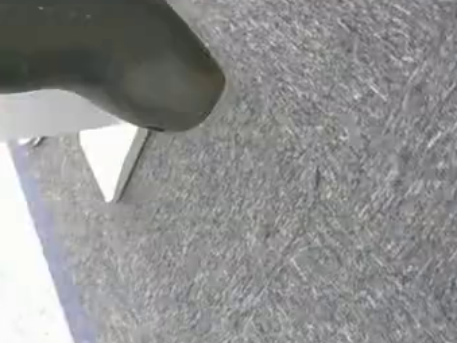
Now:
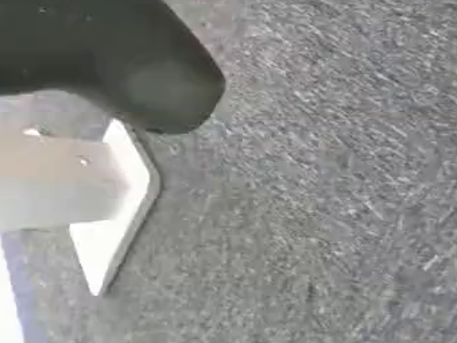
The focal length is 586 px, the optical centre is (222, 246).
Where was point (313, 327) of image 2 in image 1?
[321, 212]
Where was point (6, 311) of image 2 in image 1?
[23, 228]
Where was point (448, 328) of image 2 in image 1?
[450, 201]
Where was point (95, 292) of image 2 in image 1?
[108, 199]
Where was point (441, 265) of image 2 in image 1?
[444, 141]
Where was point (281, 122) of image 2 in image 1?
[285, 11]
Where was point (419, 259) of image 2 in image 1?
[423, 137]
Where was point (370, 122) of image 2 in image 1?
[373, 3]
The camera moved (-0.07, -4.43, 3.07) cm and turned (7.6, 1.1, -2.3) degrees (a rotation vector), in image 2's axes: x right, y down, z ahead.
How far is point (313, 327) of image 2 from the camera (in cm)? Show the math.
Same point in image 1: (321, 212)
Lens distortion: small
With the camera's turn undone = (321, 212) rotated by (-7.6, -1.1, 2.3) degrees = (309, 294)
Disparity in y = 294 - 327 = -33 px
Pixels from centre = 294 - 246 = 48 px
Depth = (focal length · move down - pixels from centre · move ahead) / disparity = (586 · (-4.43) - 48 · 3.07) / (-33) = (-2595.98 - 147.36) / (-33) = -2743.34 / (-33) = 83.1 cm
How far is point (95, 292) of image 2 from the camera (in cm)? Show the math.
Same point in image 1: (108, 199)
Lens distortion: small
With the camera's turn undone = (108, 199) rotated by (-7.6, -1.1, 2.3) degrees = (97, 272)
Disparity in y = 272 - 292 = -20 px
Pixels from centre = 272 - 246 = 26 px
Depth = (focal length · move down - pixels from centre · move ahead) / disparity = (586 · (-4.43) - 26 · 3.07) / (-20) = (-2595.98 - 79.82) / (-20) = -2675.8 / (-20) = 133.8 cm
